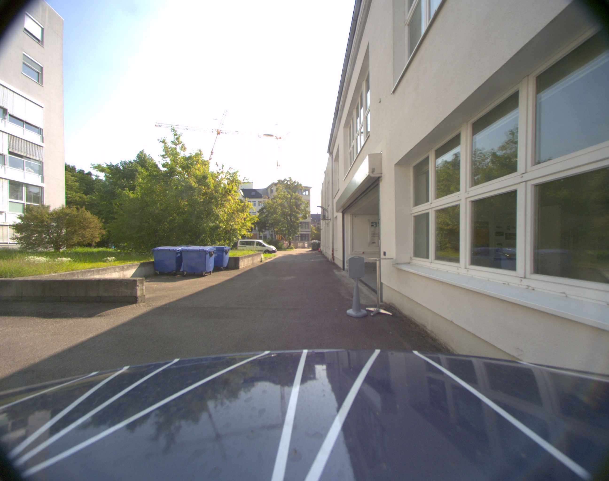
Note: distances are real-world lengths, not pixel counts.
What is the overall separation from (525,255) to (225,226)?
56.6ft

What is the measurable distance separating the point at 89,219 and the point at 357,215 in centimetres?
1743

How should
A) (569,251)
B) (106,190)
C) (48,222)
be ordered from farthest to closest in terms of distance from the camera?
(106,190)
(48,222)
(569,251)

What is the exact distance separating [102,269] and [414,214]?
10771mm

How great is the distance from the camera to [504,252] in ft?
16.9

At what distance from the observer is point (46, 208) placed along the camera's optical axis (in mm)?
13977

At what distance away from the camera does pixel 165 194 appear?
14373mm

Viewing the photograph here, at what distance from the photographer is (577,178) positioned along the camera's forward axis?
163 cm

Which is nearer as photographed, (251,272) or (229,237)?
(251,272)

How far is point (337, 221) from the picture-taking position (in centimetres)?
1355

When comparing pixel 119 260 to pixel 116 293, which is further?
pixel 119 260

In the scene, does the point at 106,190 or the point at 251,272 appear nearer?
the point at 251,272

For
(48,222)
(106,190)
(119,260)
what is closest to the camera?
(119,260)

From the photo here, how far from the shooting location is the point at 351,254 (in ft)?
38.0

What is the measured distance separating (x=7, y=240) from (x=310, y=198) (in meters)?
67.0

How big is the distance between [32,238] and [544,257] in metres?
21.1

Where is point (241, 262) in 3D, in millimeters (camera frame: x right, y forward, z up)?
(-3758, 12498, -1166)

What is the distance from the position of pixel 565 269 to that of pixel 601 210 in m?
1.46

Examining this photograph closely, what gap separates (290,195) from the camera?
43.8 m

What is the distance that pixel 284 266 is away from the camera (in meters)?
15.1

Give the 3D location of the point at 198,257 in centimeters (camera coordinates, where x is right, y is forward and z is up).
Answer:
(-472, 946, -64)

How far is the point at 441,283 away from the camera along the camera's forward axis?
3.37 metres

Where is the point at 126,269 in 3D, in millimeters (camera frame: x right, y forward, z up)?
(-6979, 8308, -1017)
